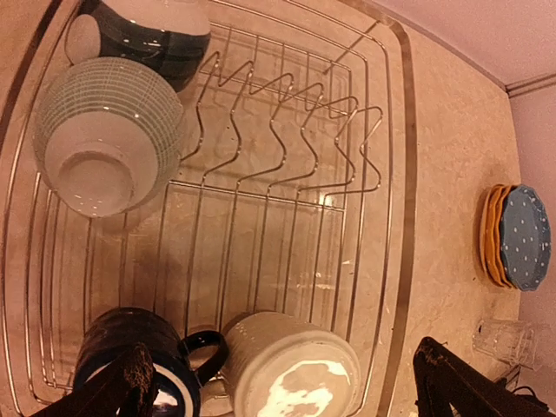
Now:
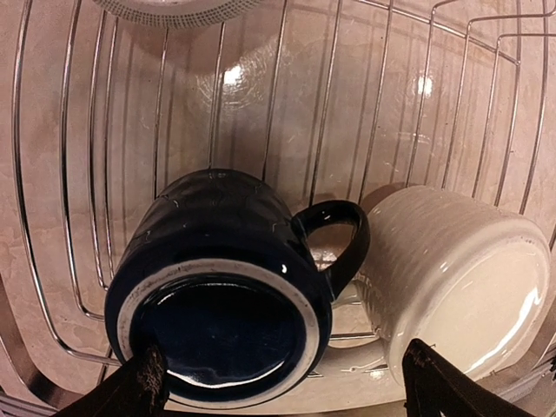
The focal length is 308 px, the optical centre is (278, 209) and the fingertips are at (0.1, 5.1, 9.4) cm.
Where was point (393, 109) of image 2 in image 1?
[244, 260]
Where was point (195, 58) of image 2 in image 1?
[109, 225]
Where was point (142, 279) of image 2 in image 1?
[92, 372]
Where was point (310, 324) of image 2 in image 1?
[186, 398]
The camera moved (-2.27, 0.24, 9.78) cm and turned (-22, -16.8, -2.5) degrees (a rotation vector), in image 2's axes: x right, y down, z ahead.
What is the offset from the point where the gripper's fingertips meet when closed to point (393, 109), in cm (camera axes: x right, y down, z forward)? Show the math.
Match in image 1: (244, 260)
Lens distortion: too large to triangulate
Depth by eye ≈ 19.0 cm
Right of the camera ≈ 7.7 cm
Down from the camera ≈ -6.7 cm
Offset = (right, down, depth) − fingertips = (7.7, -6.7, 19.0) − (0.1, 5.1, 9.4) = (7.6, -11.8, 9.6) cm
If I closed now, would that point be between the fingertips? no
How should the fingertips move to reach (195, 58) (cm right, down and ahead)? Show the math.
Match in image 1: (109, 225)
Lens distortion: too large to triangulate
Depth by eye ≈ 16.6 cm
Right of the camera ≈ -5.1 cm
Down from the camera ≈ -9.1 cm
Offset = (right, down, depth) − fingertips = (-5.1, -9.1, 16.6) − (0.1, 5.1, 9.4) = (-5.2, -14.2, 7.2) cm
If I closed now, would that point be between the fingertips? no
